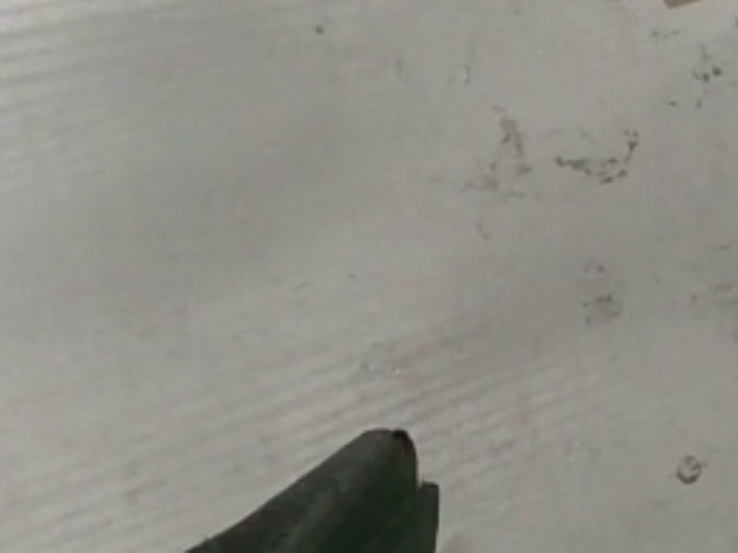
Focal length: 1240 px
The distance between the lens and the spot at <123, 18> is 0.25 m.
In camera coordinates, the spot at <126, 155> has a depth of 0.25 m.
The distance of the spot at <440, 41> from the spot at <380, 232> is about 0.04 m.
